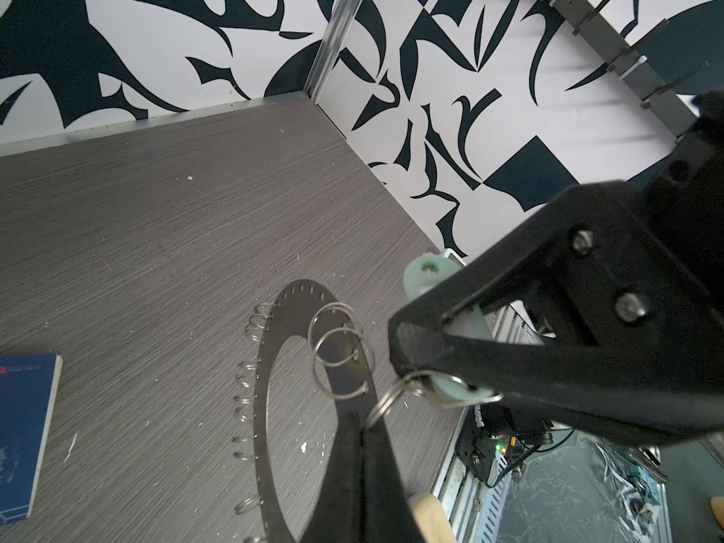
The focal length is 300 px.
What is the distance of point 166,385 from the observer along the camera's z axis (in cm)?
35.9

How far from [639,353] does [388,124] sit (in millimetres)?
768

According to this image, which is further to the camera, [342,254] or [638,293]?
[342,254]

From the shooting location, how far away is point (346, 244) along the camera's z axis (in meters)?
0.608

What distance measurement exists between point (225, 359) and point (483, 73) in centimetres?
66.4

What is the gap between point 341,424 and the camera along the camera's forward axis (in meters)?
0.087

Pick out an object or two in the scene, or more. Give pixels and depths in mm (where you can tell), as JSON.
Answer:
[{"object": "table", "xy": [148, 211], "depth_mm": 433}, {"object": "keyring", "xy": [335, 331]}, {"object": "keys", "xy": [427, 277], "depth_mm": 110}]

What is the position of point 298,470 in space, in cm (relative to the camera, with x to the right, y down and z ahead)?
(-8.1, 23.5, 39.3)

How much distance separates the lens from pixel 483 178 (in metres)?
0.687

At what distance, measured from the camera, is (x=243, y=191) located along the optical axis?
1.754 feet

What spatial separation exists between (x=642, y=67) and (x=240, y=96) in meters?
0.719

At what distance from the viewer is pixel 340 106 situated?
79.8cm

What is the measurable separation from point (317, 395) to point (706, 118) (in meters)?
0.448

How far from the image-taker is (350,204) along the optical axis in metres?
0.665

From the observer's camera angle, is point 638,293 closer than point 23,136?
Yes

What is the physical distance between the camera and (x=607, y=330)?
86mm

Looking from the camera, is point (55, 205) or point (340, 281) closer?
point (55, 205)

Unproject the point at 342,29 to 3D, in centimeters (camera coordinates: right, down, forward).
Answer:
(-4.6, -52.7, 68.5)
